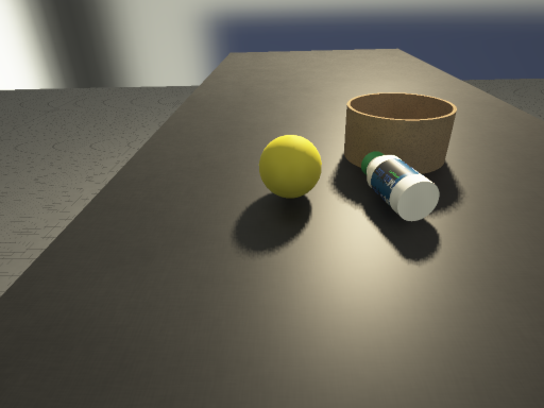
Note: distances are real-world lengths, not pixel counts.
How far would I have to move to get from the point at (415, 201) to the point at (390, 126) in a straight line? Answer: 0.11 m
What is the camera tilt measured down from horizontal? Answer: 30°
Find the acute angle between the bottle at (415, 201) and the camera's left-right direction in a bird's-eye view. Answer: 77°
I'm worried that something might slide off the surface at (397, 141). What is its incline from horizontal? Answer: 90°
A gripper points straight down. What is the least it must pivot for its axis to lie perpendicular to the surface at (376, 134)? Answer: 90°
